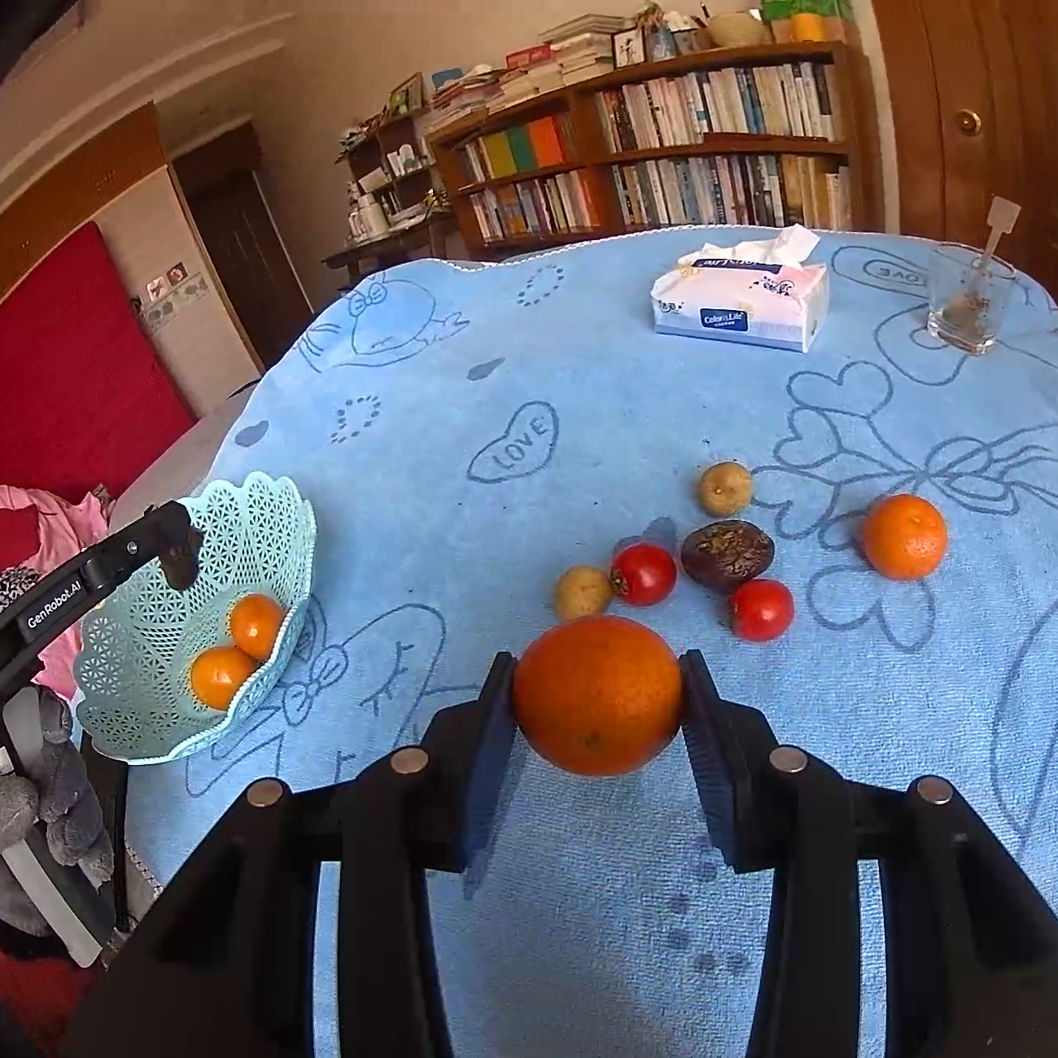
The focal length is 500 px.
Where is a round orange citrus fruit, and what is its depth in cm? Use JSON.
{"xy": [596, 688], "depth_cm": 10.1}
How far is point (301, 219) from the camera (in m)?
3.293
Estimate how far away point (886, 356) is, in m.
0.302
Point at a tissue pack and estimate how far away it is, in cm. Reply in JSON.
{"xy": [754, 303], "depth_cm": 31.9}
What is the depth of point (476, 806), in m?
0.072
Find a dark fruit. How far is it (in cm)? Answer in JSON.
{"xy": [732, 553], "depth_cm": 20.3}
